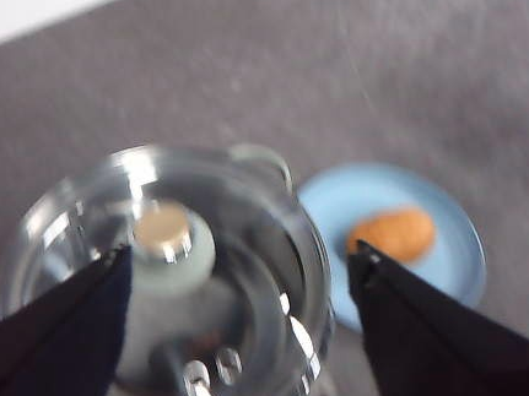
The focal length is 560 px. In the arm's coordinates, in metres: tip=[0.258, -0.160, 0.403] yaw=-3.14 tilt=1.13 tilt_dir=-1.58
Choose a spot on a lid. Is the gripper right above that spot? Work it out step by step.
Lid: pixel (227, 324)
Spot straight below the gripper: below the image
Offset right in the image ≈ -0.007 m
Offset up in the image ≈ 0.124 m
Image right, in the arm's axes = (cos(yaw), sin(yaw)) = (cos(-3.14), sin(-3.14)) = (-1.000, -0.002)
Image up, in the arm's axes = (-sin(yaw), cos(yaw)) = (0.002, -1.000)
Move = offset right × image right + offset up × image up = -0.007 × (-1.000, -0.002) + 0.124 × (0.002, -1.000) = (0.007, -0.124) m
Goal = tip + move = (0.258, -0.160) + (0.007, -0.124) = (0.265, -0.284) m
Length of the move = √(0.007² + (-0.124)²) = 0.124 m
Lined up (within 0.02 m)? 0.124 ≥ 0.02, so no
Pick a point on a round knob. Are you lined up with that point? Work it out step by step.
Round knob: pixel (162, 229)
Spot straight below the gripper: below the image
Offset right in the image ≈ -0.051 m
Offset up in the image ≈ 0.149 m
Image right, in the arm's axes = (cos(yaw), sin(yaw)) = (cos(-3.14), sin(-3.14)) = (-1.000, -0.002)
Image up, in the arm's axes = (-sin(yaw), cos(yaw)) = (0.002, -1.000)
Move = offset right × image right + offset up × image up = -0.051 × (-1.000, -0.002) + 0.149 × (0.002, -1.000) = (0.051, -0.149) m
Goal = tip + move = (0.258, -0.160) + (0.051, -0.149) = (0.309, -0.309) m
Length of the move = √(0.051² + (-0.149)²) = 0.157 m
Lined up (within 0.02 m)? 0.157 ≥ 0.02, so no
